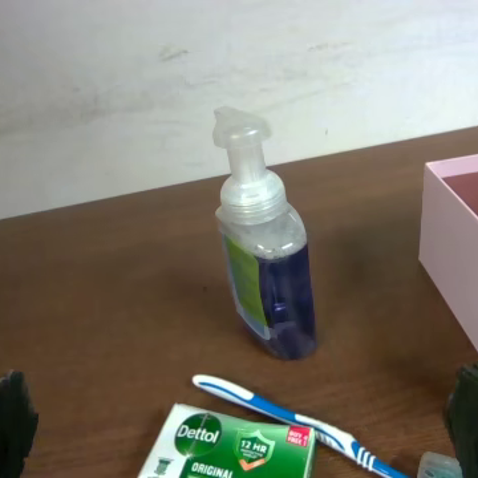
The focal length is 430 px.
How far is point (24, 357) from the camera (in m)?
0.37
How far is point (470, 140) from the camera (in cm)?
58.5
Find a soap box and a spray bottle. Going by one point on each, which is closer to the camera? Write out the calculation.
Soap box: pixel (211, 445), depth ≈ 23.5 cm
Spray bottle: pixel (262, 227), depth ≈ 26.0 cm
Depths: 23.5 < 26.0
Answer: soap box
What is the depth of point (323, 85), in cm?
57.4
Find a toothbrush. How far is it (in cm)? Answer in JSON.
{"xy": [214, 385], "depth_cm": 29.6}
